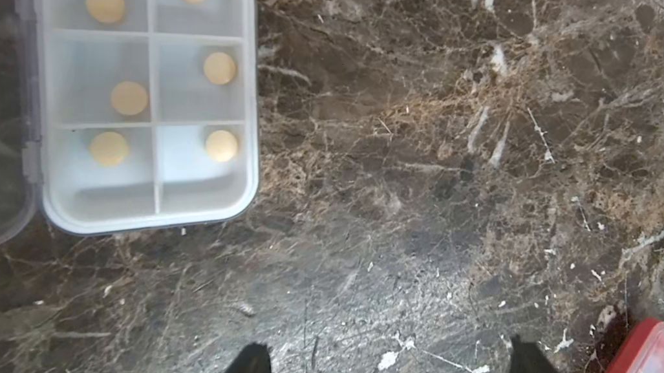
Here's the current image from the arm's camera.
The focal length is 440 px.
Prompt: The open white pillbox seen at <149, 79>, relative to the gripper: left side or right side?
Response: left

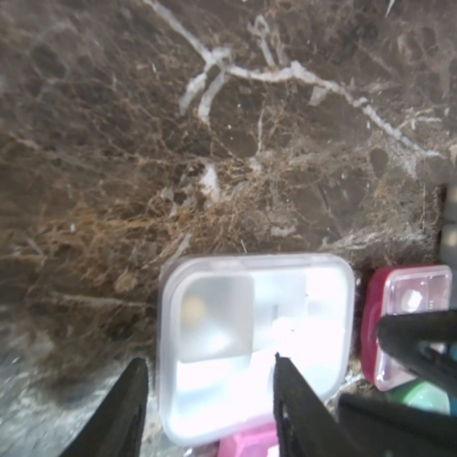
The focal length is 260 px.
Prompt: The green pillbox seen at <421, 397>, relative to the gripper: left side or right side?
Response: right

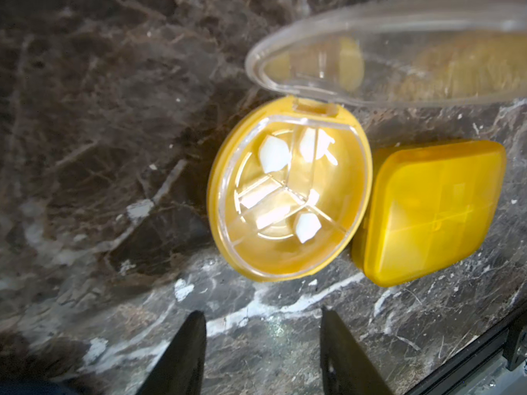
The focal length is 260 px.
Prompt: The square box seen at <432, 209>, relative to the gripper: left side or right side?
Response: right

